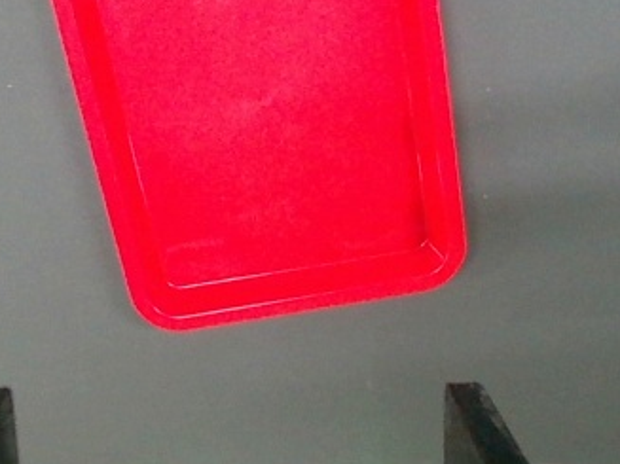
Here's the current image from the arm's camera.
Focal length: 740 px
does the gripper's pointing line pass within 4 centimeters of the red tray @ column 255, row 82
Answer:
No
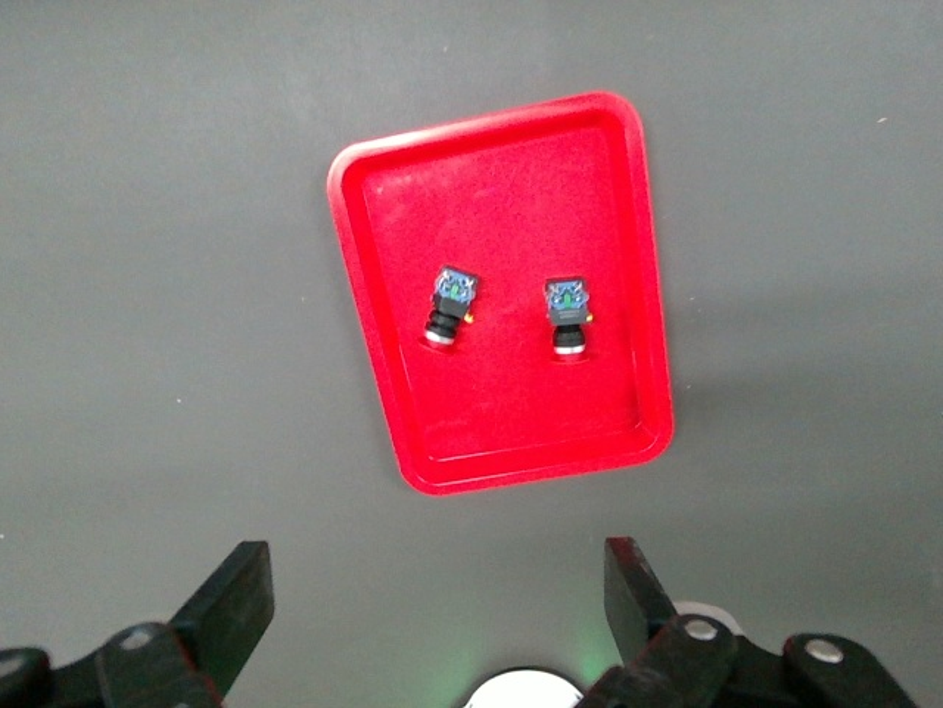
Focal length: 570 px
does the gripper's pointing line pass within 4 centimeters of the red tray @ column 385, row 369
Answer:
No
